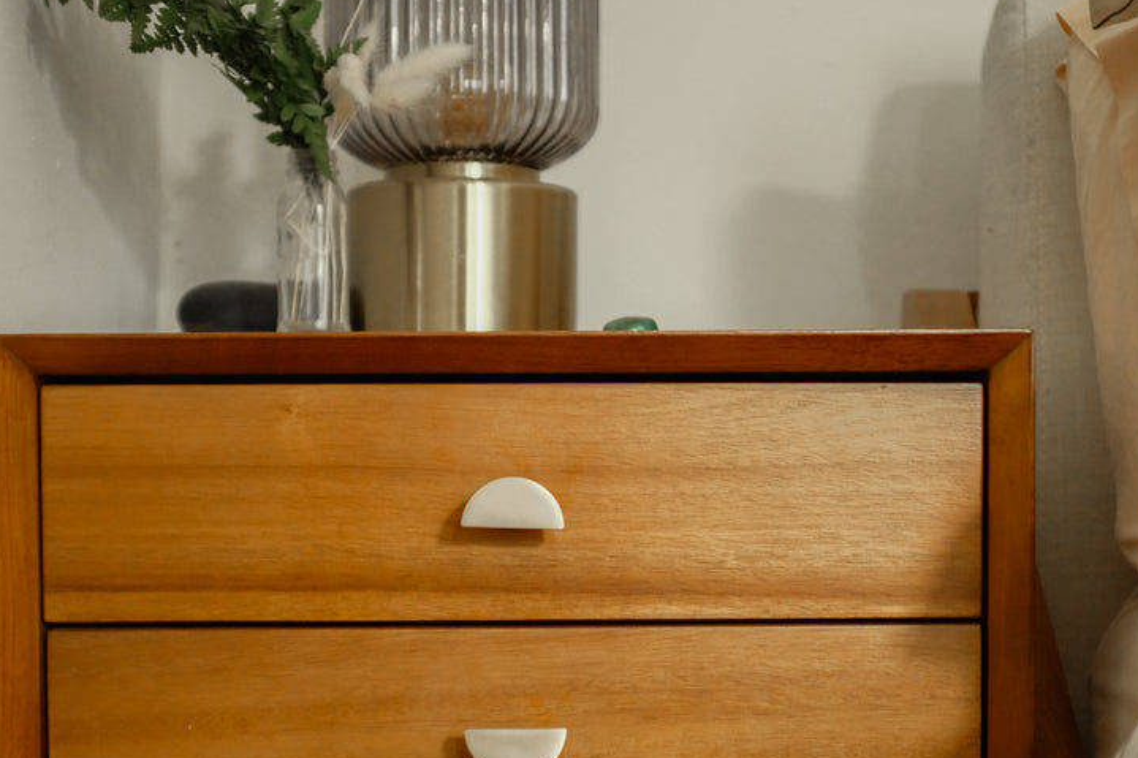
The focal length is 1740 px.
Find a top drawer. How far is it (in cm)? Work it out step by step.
Pixel: (599, 458)
Endpoints: (41, 502), (978, 502)
Span in the image = 978 − 41 = 937 px
Real span ≈ 46.6 cm
Distance = focal length × real span ÷ span in the image = 1740 × 46.6 ÷ 937 = 86.5 cm
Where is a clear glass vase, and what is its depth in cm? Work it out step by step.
Pixel: (311, 250)
Endpoints: (307, 154), (315, 328)
Span in the image = √((315 − 307)² + (328 − 154)²) = 174 px
Real span ≈ 9.9 cm
Distance = focal length × real span ÷ span in the image = 1740 × 9.9 ÷ 174 = 99.0 cm
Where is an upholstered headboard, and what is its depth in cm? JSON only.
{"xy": [1050, 310], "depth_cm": 104.5}
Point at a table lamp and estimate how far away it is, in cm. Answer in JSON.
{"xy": [480, 108], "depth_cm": 102.2}
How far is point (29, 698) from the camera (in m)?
0.866
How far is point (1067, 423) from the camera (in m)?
1.047
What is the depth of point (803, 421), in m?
0.866
